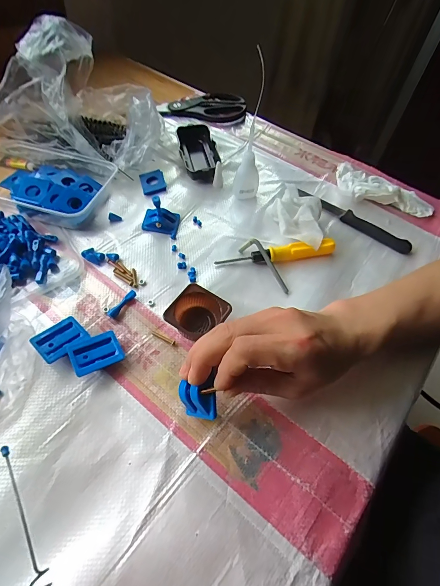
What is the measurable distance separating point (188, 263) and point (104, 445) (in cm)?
20.8

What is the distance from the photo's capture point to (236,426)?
0.28 meters

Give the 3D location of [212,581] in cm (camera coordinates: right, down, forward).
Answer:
(-0.5, 20.2, 22.3)

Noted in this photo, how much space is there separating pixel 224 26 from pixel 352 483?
3.877 ft

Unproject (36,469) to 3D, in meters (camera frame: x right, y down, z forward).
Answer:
(-0.148, 0.143, 0.258)

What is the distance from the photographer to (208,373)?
9.64 inches

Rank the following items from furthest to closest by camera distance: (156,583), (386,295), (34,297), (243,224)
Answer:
(243,224)
(34,297)
(386,295)
(156,583)

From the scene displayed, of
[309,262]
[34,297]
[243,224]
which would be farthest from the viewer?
[243,224]

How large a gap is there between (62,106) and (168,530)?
0.47 m

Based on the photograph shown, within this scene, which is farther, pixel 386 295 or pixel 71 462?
pixel 386 295

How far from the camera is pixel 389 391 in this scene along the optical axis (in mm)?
307

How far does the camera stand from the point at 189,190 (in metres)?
0.46

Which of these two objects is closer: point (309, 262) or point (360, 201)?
point (309, 262)

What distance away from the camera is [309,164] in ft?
1.67

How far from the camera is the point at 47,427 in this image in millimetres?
276

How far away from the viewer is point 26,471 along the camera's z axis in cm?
25.7

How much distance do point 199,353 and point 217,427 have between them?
0.272 feet

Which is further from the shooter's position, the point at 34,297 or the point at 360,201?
the point at 360,201

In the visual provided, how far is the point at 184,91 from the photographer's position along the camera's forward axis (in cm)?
61.6

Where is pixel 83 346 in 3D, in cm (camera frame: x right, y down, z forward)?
(-13.0, 5.1, 30.5)

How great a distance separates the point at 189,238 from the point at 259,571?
32.9 centimetres

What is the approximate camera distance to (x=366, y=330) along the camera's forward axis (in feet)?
0.90

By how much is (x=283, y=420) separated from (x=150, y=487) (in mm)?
124
